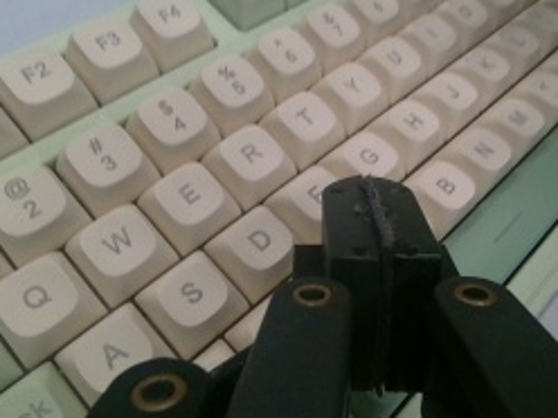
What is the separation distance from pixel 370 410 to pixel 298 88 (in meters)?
0.085

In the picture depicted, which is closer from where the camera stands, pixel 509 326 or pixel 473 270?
pixel 509 326

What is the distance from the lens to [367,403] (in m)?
0.099

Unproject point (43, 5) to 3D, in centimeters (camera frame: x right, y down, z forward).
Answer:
(-8.6, -7.5, 18.6)

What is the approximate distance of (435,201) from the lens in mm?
121

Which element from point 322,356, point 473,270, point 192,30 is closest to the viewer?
point 322,356

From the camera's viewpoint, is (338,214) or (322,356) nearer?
(322,356)

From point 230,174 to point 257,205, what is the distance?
1.0 cm

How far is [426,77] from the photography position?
0.487 ft

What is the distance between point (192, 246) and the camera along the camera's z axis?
112 mm

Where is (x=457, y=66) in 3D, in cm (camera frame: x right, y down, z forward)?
(5.6, -4.5, 14.9)

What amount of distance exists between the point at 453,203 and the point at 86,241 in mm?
86

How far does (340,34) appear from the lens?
14.2cm

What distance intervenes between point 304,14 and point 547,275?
104 millimetres

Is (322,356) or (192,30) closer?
(322,356)

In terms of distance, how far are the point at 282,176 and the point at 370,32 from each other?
0.059 m

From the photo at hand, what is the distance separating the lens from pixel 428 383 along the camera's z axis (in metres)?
0.077

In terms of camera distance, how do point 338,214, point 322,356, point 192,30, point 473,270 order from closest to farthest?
1. point 322,356
2. point 338,214
3. point 473,270
4. point 192,30

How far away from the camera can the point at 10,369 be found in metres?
0.095

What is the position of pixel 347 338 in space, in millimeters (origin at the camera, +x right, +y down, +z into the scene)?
(9, 17, 63)

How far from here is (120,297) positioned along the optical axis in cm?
10.5

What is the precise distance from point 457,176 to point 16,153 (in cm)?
10.9

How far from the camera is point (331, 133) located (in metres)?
0.130
